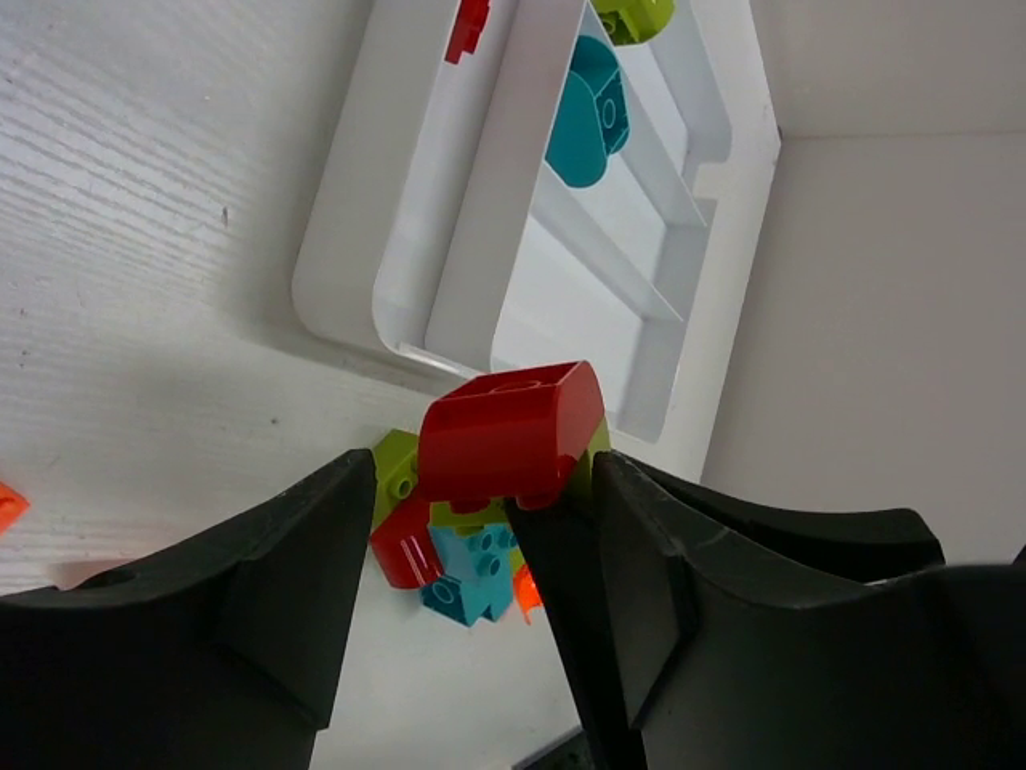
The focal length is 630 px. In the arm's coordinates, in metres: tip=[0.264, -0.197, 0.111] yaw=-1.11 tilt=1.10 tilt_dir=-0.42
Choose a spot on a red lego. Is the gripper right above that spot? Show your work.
Red lego: pixel (510, 433)
Where the gripper would land: (478, 458)
Error right in the picture ≈ 0.003 m
Error up in the picture ≈ 0.006 m
Picture right, in the arm's axes = (cos(yaw), sin(yaw)) = (cos(-1.11), sin(-1.11)) = (0.445, -0.896)
Picture up, in the arm's axes = (-sin(yaw), cos(yaw)) = (0.896, 0.445)
Move = error right × picture right + error up × picture up = 0.003 × (0.445, -0.896) + 0.006 × (0.896, 0.445) = (0.007, 0.000) m
Goal = tip + move = (0.264, -0.197) + (0.007, 0.000) = (0.271, -0.197) m
Distance to move = √(0.007² + 0.000²) = 0.007 m
Lined up (within 0.02 m)? 0.007 < 0.02, so yes
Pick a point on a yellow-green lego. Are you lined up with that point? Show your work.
Yellow-green lego: pixel (396, 449)
Where the gripper would land: (478, 458)
Error right in the picture ≈ 0.071 m, after correcting for the viewing angle (in raw pixels, the point is left of the landing spot)
Error up in the picture ≈ -0.043 m
Picture right, in the arm's axes = (cos(yaw), sin(yaw)) = (cos(-1.11), sin(-1.11)) = (0.445, -0.896)
Picture up, in the arm's axes = (-sin(yaw), cos(yaw)) = (0.896, 0.445)
Move = error right × picture right + error up × picture up = 0.071 × (0.445, -0.896) + (-0.043) × (0.896, 0.445) = (-0.007, -0.083) m
Goal = tip + move = (0.264, -0.197) + (-0.007, -0.083) = (0.257, -0.280) m
Distance to move = √((-0.007)² + (-0.083)²) = 0.083 m
Lined up (within 0.02 m)? 0.083 ≥ 0.02, so no
